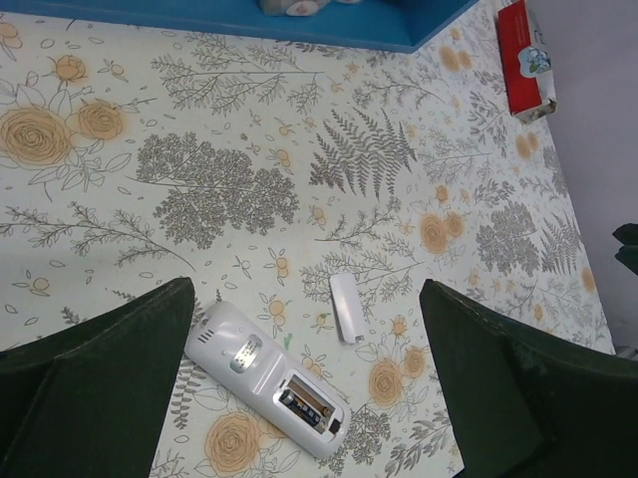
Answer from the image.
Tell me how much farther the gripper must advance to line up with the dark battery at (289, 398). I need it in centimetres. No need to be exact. About 1 cm.
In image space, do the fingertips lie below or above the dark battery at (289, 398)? Above.
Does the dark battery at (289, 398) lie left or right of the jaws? Left.
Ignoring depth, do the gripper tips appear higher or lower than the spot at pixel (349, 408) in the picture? Higher.
